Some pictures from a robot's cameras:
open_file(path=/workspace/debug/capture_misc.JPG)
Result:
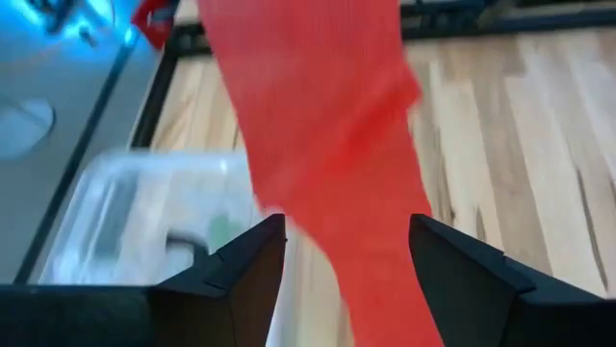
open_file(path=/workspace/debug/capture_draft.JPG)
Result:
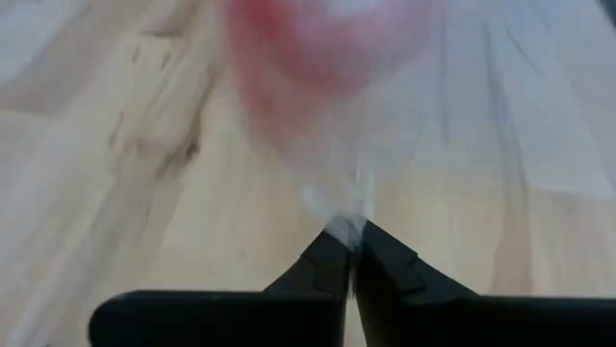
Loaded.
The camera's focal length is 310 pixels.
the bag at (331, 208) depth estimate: 15.7 centimeters
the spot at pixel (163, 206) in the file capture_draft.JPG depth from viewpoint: 15.5 centimeters
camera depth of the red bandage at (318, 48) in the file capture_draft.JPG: 22.3 centimeters
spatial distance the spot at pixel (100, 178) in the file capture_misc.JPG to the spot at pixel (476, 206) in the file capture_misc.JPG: 40.5 centimeters
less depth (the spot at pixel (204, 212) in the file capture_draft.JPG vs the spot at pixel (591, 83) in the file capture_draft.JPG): the spot at pixel (204, 212) in the file capture_draft.JPG
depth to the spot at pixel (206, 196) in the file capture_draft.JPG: 15.9 centimeters
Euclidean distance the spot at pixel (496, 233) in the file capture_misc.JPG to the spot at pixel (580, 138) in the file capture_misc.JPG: 17.0 centimeters
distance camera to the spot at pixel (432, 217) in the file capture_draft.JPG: 15.5 centimeters
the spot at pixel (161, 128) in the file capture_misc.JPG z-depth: 50.5 centimeters
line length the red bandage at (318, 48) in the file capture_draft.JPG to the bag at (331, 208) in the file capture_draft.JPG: 12.6 centimeters
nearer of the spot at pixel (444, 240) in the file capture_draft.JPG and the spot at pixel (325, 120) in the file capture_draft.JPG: the spot at pixel (444, 240) in the file capture_draft.JPG
